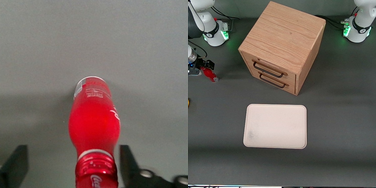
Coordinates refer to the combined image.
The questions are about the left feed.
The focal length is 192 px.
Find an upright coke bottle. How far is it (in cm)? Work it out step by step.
Position in the image: (94, 135)
Edges: (71, 140), (117, 140)
Size in the image = 117 − 71 = 46 px
Real size ≈ 3.8 cm
Distance from the camera = focal length × real size ÷ size in the image = 192 × 3.8 ÷ 46 = 15.9 cm
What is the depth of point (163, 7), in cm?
26.0
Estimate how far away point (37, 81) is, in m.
0.288
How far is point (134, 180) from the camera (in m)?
0.096
